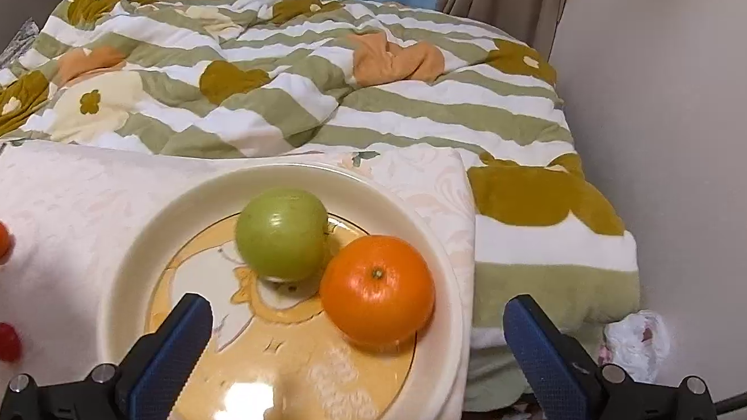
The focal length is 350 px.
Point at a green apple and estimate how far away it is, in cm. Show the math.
Pixel: (282, 235)
Edge pixels: (277, 282), (296, 188)
Size in pixels = sqrt((296 - 277)^2 + (282 - 188)^2) = 96 px
Physical size ≈ 5.2 cm
Distance from the camera = focal length * physical size / size in pixels = 350 * 5.2 / 96 = 19.0 cm
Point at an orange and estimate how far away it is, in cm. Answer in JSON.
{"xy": [378, 290], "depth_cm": 15.7}
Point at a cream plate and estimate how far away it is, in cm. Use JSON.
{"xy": [128, 267], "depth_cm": 17.7}
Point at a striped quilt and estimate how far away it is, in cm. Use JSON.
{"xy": [298, 85], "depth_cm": 58.9}
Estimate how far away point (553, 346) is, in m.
0.075
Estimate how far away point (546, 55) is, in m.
1.024
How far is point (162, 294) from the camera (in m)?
0.191
